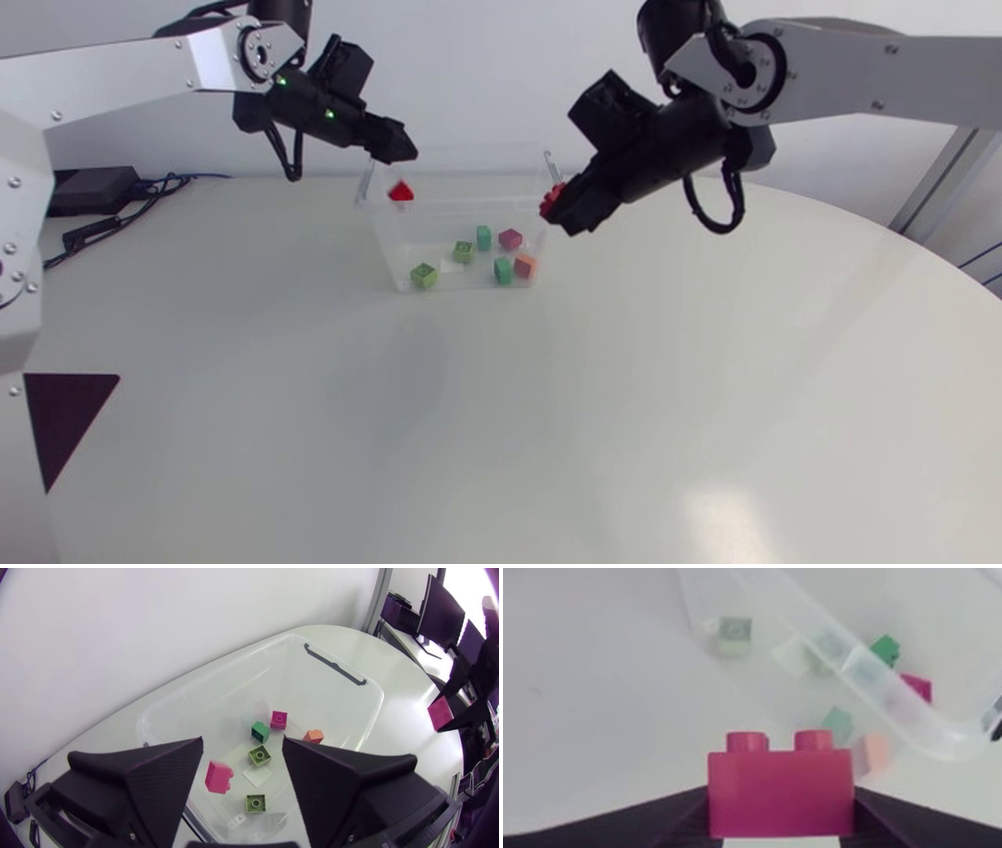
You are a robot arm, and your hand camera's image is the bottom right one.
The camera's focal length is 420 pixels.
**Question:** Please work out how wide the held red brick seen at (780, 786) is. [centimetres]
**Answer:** 1.9 cm

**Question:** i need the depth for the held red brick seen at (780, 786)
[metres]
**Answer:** 0.088 m

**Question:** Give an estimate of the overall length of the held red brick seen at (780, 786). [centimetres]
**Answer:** 3.1 cm

